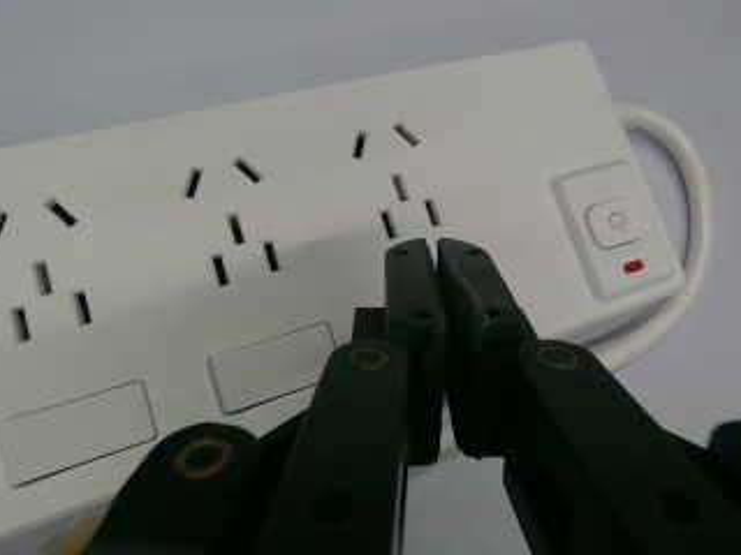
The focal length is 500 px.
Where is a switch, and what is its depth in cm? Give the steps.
Position in the image: (617, 218)
Edge pixels: (611, 199), (625, 241)
Span in the image = √((625 − 611)² + (241 − 199)²) = 44 px
Actual span ≈ 1.3 cm
Distance = focal length × actual span ÷ span in the image = 500 × 1.3 ÷ 44 = 14.8 cm
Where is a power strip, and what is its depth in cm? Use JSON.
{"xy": [147, 267], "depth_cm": 11.9}
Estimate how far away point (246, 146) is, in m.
0.130
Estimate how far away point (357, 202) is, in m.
0.132
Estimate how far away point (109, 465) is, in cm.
10.9
